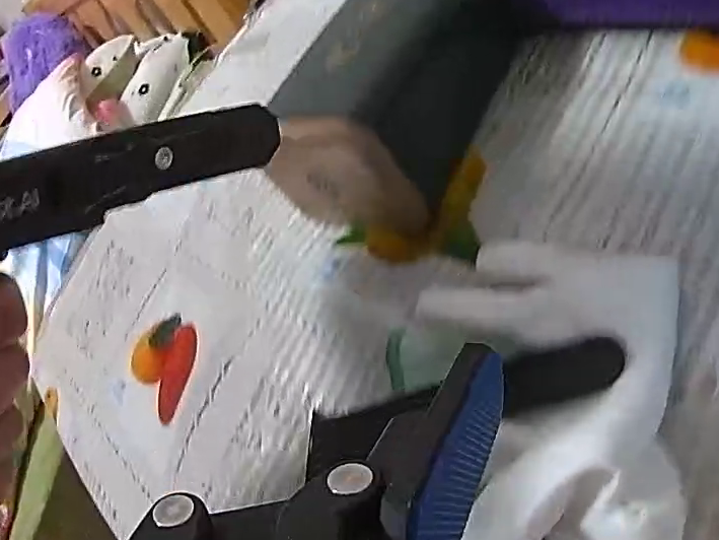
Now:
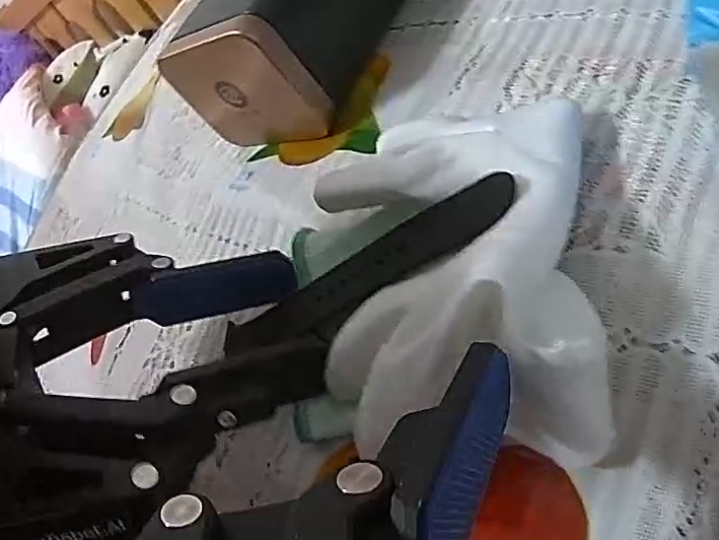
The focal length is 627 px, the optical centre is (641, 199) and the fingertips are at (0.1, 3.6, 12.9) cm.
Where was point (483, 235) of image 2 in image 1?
[589, 396]
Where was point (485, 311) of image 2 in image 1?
[591, 476]
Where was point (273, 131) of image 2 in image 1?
[360, 218]
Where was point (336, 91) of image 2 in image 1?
[430, 190]
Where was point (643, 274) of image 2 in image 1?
out of view
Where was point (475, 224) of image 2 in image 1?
[583, 384]
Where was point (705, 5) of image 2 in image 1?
out of view
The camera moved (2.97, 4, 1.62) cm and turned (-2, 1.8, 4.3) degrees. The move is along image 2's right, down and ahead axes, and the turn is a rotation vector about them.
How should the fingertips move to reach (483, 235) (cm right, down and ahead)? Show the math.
Match in image 1: (589, 396)
Lens distortion: small
Corrected for the turn = (589, 396) rotated by (2, -1.8, -4.3) degrees = (584, 377)
Parallax in y = 377 - 235 = 142 px
Pixels from centre = 377 - 199 = 178 px
Depth = (focal length * move down - pixels from centre * move ahead) / parallax = (627 * 4 - 178 * 1.62) / 142 = (2508 - 288.36) / 142 = 2219.64 / 142 = 15.6 cm
Right of the camera = (x - centre x) * depth / focal length = (483 - 641) * 15.6 / 627 = -3.9 cm
Down from the camera = (y - centre y) * depth / focal length = (235 - 199) * 15.6 / 627 = 0.9 cm
From the fingertips = (right, down, depth) - fingertips = (-3.9, 0.9, 15.6) - (0.1, 3.6, 12.9) = (-4.0, -2.7, 2.7) cm
Between the fingers? no
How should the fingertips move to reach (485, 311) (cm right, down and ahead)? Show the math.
Match in image 1: (591, 476)
Lens distortion: too large to triangulate
Depth: about 13.5 cm
Right of the camera: about -3.5 cm
Down from the camera: about 2.5 cm
From the fingertips = (right, down, depth) - fingertips = (-3.5, 2.5, 13.5) - (0.1, 3.6, 12.9) = (-3.6, -1.1, 0.6) cm
Between the fingers? maybe
